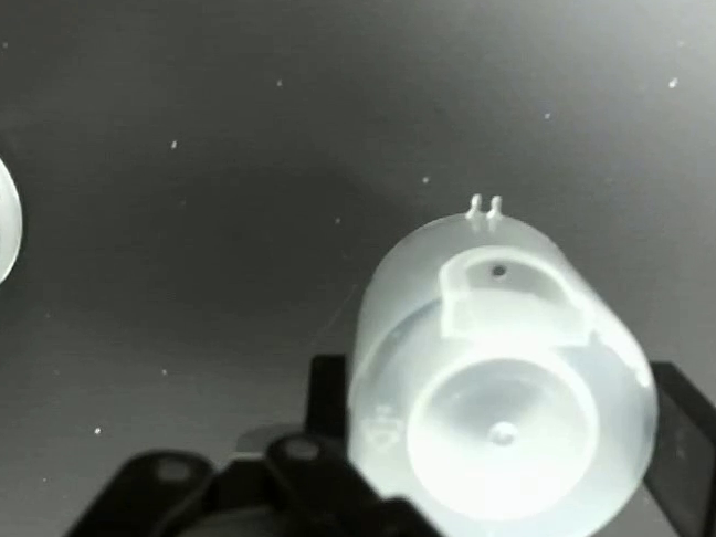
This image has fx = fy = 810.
In this image, the surface at x=13, y=488 is behind the lid at x=505, y=399 by roughly 12 cm.
The picture puts the surface at x=39, y=206 at a depth of 23 cm.
From where the picture was taken, the surface at x=117, y=429 is about 25 cm away.
The surface at x=9, y=313 has a depth from the camera of 24 cm.
From the lid at x=505, y=399 to the surface at x=395, y=3 it is 12 cm.
The distance between the lens and the surface at x=554, y=45 is 22 cm.
